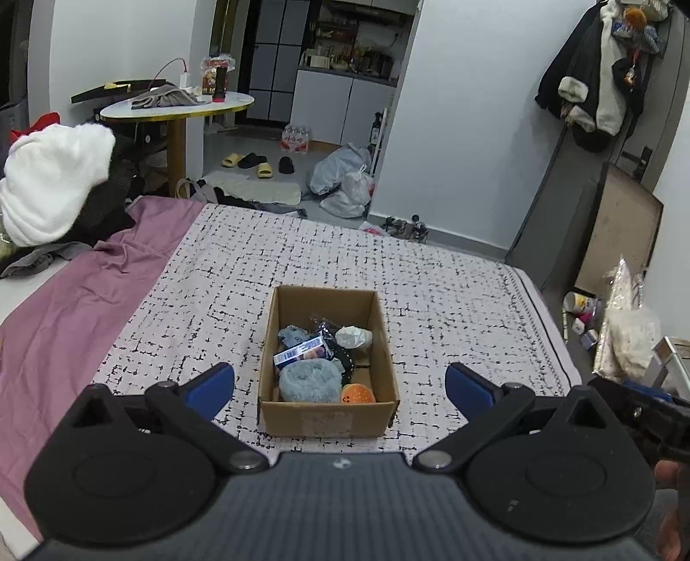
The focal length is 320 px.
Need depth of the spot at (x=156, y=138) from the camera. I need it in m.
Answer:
Roughly 1.30 m from the viewpoint.
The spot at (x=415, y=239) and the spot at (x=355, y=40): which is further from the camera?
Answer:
It would be the spot at (x=355, y=40).
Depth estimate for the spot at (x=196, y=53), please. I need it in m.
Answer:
Roughly 1.31 m from the viewpoint.
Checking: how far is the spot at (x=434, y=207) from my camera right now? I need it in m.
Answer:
About 1.74 m.
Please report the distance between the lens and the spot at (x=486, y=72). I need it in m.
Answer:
1.23 m, roughly.
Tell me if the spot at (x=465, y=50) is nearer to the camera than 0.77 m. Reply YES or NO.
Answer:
NO
